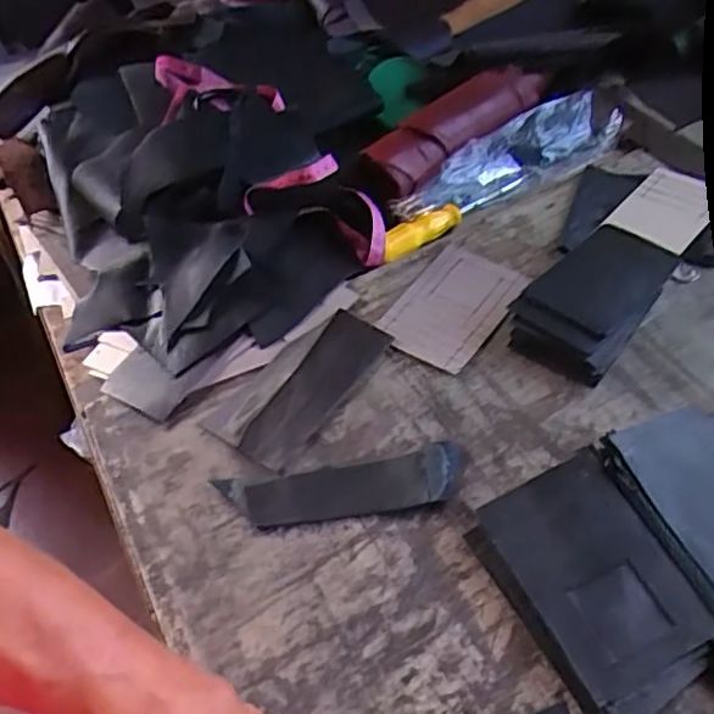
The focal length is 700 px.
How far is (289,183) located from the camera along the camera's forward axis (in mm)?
683

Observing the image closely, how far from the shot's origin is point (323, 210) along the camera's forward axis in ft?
2.29

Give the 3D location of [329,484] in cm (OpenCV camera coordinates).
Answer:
(-2.0, 9.3, 51.6)

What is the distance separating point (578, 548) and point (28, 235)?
2.186 feet

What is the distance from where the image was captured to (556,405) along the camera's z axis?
54.7cm

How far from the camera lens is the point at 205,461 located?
21.51 inches

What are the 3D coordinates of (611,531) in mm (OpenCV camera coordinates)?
(164, 113, 454)

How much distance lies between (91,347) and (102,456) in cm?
14.1

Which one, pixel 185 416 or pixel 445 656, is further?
pixel 185 416

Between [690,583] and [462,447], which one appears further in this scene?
[462,447]

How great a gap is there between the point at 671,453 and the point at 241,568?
0.31 m

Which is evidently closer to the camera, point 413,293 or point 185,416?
point 185,416

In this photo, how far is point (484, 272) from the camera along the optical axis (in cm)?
65.3

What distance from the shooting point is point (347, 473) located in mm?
521

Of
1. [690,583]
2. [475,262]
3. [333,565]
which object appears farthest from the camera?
[475,262]

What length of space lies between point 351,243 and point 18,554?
45.0 cm

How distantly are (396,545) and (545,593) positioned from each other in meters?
0.10

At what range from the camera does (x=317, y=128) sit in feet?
2.53

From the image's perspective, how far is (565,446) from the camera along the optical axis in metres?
0.53

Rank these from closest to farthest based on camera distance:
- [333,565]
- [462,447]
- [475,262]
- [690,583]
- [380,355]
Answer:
[690,583] → [333,565] → [462,447] → [380,355] → [475,262]

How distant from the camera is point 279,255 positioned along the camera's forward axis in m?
0.67

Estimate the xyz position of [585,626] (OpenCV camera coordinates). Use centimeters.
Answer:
(13.8, 16.4, 42.6)

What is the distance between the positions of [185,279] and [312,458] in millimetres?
226
